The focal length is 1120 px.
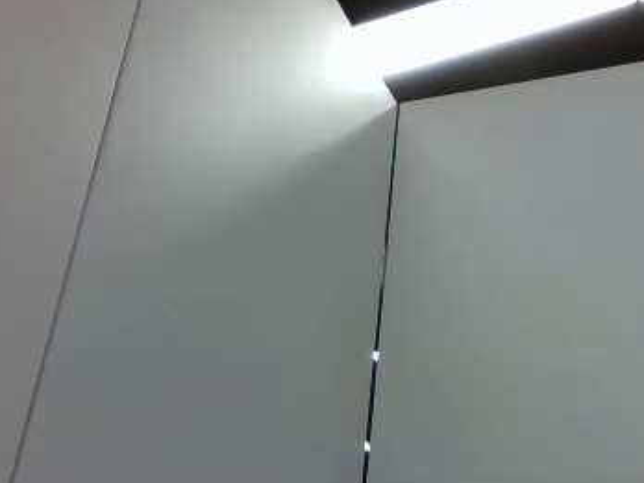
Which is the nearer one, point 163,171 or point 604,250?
point 163,171

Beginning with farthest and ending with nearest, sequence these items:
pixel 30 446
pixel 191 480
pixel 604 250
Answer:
1. pixel 604 250
2. pixel 191 480
3. pixel 30 446

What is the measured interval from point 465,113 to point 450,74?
8.120 ft

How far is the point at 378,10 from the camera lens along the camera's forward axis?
3.425 m

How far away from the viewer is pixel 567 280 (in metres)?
1.012

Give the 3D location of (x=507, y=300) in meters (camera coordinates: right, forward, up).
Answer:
(0.169, 1.034, -0.054)

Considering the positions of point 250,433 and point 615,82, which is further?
point 615,82

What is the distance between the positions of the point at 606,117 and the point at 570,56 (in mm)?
2347

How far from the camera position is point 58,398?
58.8cm

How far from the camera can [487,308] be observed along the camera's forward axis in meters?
1.042

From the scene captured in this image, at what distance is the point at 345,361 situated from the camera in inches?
38.87

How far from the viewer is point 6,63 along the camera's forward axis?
574mm

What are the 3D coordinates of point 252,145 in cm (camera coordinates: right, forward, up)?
(-5.2, 84.8, 7.2)

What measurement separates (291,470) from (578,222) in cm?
36.5

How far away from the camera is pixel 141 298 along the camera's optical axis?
0.676 meters

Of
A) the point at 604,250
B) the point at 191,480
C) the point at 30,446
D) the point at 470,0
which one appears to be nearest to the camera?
the point at 30,446

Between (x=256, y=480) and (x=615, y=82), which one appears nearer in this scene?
(x=256, y=480)

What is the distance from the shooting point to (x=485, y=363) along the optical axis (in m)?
1.012

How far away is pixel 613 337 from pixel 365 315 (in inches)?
8.78

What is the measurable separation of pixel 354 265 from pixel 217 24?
30.7 centimetres

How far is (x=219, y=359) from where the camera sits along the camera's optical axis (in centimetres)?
76.5

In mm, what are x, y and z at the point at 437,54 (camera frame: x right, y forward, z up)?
(327, 3288, 530)

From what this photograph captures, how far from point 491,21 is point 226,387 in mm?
2456
